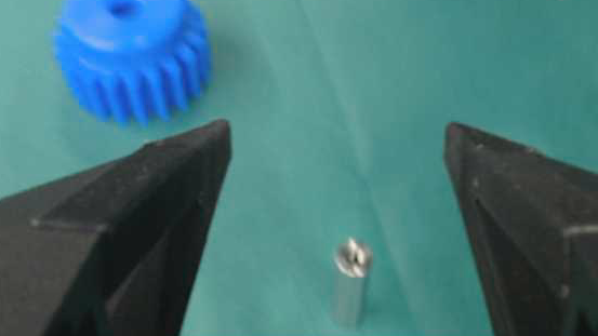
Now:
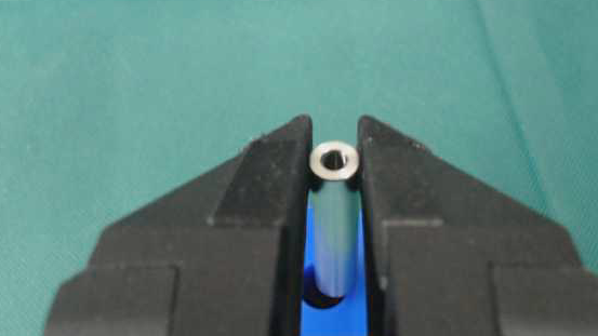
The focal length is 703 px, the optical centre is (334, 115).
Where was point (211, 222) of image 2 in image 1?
on the gripper
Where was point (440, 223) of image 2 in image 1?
on the gripper
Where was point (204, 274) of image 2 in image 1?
on the gripper
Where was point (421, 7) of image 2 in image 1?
out of view
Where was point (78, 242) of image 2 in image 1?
out of view
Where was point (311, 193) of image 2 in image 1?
moved
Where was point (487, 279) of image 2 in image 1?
on the gripper
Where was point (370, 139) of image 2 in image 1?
on the gripper
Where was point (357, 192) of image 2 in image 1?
moved
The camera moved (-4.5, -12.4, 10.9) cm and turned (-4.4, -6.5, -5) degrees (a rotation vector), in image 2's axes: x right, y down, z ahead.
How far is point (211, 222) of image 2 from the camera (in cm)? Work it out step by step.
Match in image 1: it moves with the camera, so can't triangulate
Estimated depth: about 9.7 cm
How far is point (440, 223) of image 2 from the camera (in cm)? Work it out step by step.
Match in image 1: it moves with the camera, so can't triangulate
Estimated depth: about 9.7 cm
